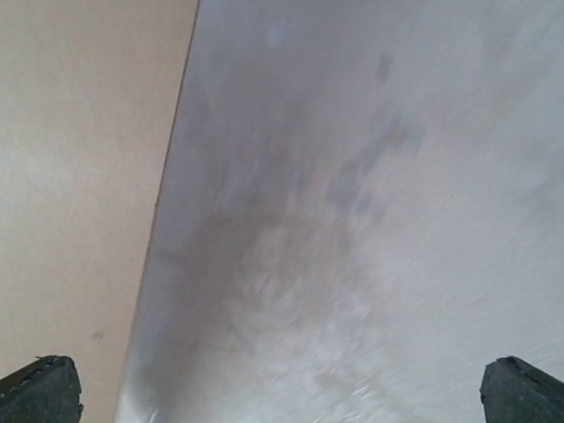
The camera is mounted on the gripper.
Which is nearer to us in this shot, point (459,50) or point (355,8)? point (459,50)
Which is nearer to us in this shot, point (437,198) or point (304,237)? point (437,198)
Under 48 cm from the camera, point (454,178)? yes
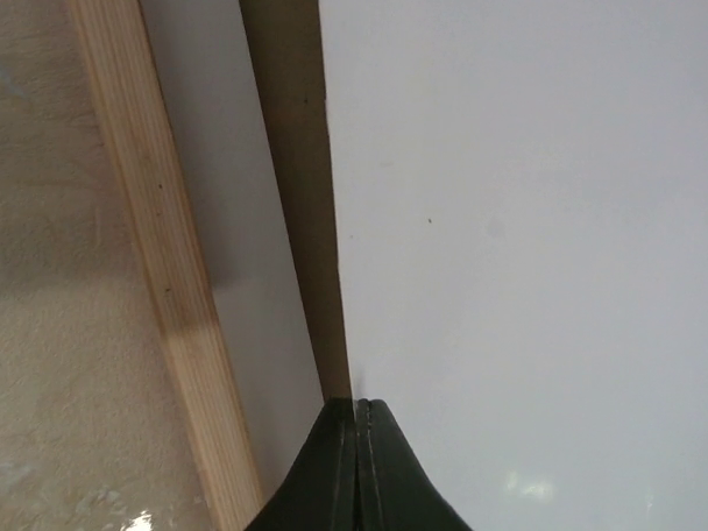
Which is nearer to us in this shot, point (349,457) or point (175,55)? point (349,457)
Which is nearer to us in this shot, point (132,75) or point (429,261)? point (132,75)
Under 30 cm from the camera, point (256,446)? yes
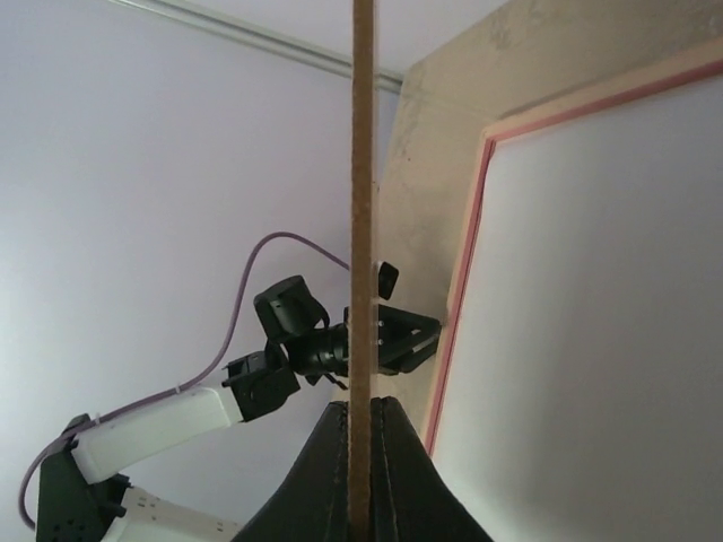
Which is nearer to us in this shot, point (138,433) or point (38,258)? point (138,433)
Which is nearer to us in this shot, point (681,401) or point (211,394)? point (681,401)
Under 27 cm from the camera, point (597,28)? no
